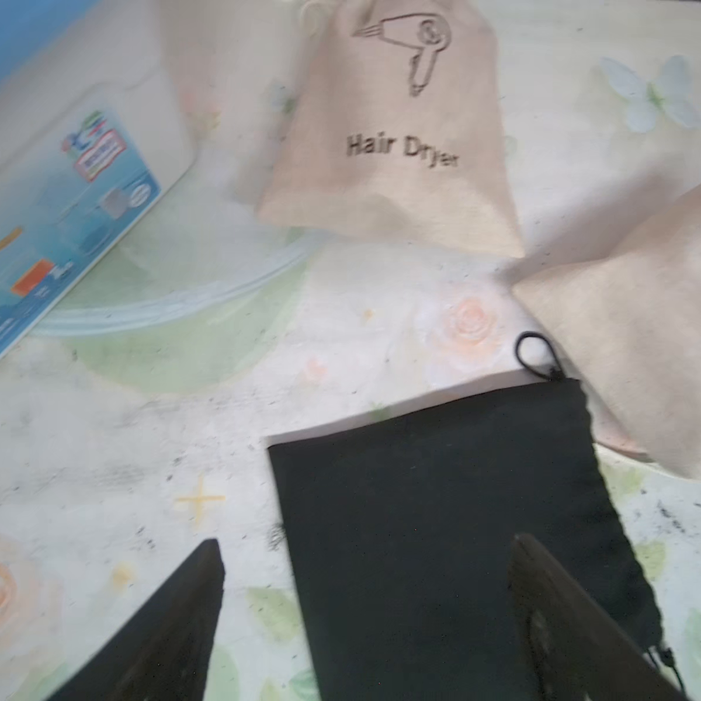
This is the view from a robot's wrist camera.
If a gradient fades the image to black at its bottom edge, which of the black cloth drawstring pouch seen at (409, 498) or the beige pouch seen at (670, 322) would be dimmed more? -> the black cloth drawstring pouch
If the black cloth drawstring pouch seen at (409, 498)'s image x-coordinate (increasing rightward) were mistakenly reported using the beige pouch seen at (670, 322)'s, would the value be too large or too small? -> too large
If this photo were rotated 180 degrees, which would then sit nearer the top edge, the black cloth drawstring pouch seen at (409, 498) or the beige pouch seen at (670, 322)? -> the black cloth drawstring pouch
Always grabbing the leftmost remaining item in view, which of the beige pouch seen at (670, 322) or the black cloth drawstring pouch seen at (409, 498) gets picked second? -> the beige pouch
